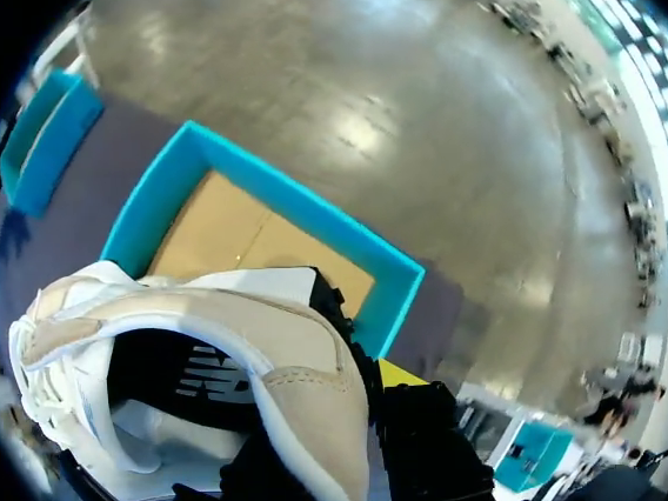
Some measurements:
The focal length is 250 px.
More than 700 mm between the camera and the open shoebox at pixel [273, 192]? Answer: No.
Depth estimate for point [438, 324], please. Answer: 450 mm.
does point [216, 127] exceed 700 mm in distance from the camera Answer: Yes.
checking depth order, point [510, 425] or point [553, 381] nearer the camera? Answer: Point [510, 425].
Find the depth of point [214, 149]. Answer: 286 mm.
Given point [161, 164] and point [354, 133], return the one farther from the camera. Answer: Point [354, 133].
